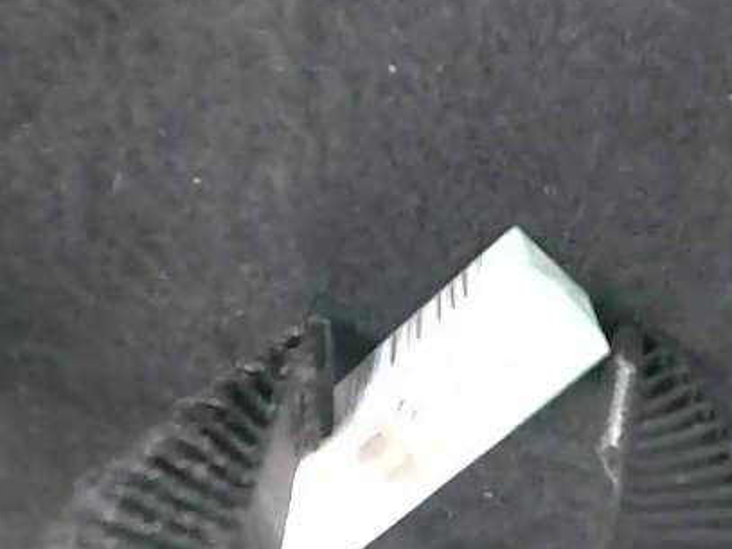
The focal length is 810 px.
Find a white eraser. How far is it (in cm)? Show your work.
Position in the image: (441, 395)
Edge pixels: (367, 358), (464, 469)
Span in the image = √((464 − 367)² + (469 − 358)²) = 147 px
Real span ≈ 2.2 cm
Depth = focal length × real span ÷ span in the image = 810 × 2.2 ÷ 147 = 12.1 cm
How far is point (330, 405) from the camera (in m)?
0.118
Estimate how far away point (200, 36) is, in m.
0.111
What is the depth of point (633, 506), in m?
0.090
